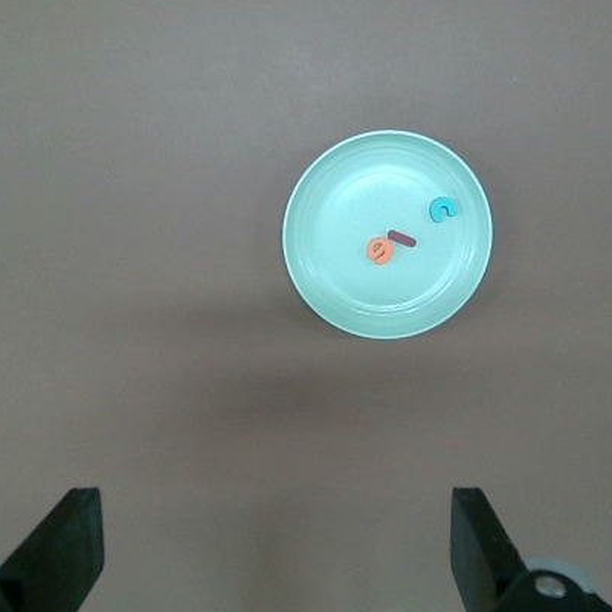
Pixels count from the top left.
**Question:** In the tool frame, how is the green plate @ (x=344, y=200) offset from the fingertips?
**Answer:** right: 3.7 cm / up: 10.0 cm / forward: 41.9 cm

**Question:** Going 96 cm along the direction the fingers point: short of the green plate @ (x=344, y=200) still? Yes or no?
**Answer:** no

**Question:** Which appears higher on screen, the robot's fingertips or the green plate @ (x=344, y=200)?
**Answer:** the green plate @ (x=344, y=200)

